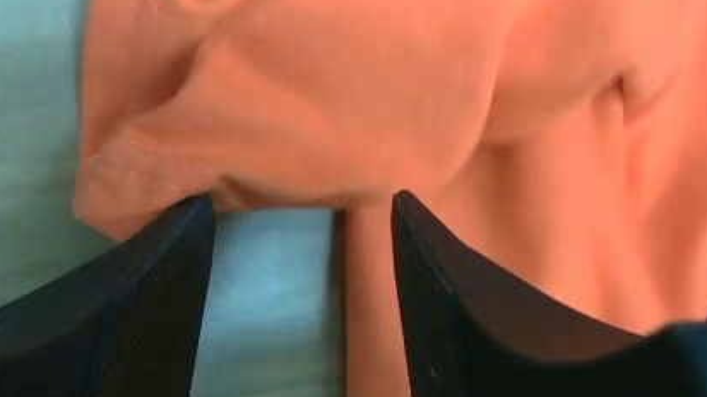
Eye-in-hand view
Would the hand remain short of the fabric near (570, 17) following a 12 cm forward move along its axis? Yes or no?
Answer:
No.
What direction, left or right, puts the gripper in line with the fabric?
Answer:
Hmm, right.
